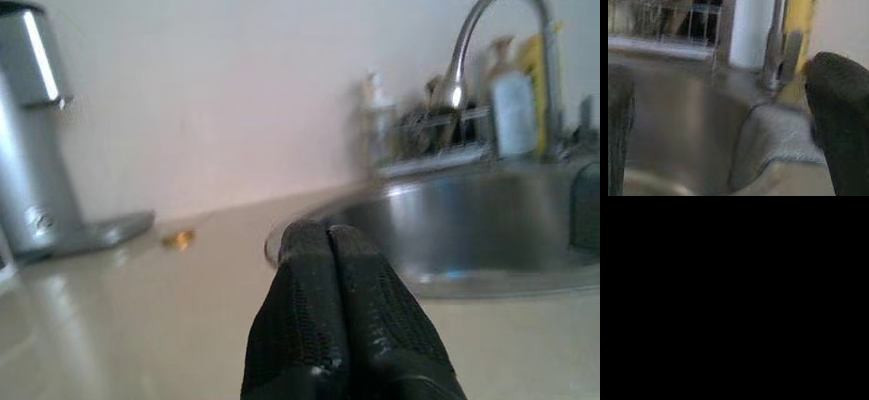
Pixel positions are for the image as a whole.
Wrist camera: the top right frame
Could you estimate how far the white bottle at pixel <752, 21> is from the camera, in metres? -> About 0.570 meters from the camera.
I'd like the distance from the camera to the yellow bottle at pixel <803, 4>. [metres] -> Roughly 0.555 meters from the viewpoint.
What distance separates the point at <800, 8> from the camera, in metres? -> I'd estimate 0.554 meters.
Can you measure the white bottle at pixel <752, 21> to the yellow bottle at pixel <803, 4>, in metres? -> That's roughly 0.073 meters.
Determine the distance from the point at <665, 34> to the point at <846, 79>. [metres] -> It comes to 0.517 meters.
I'd like to know the distance between the point at <668, 58> and the point at <800, 8>. [metres] -> Looks like 0.197 meters.
Is the point at <665, 34> located more distant from the camera compared to the point at <846, 79>? -> Yes
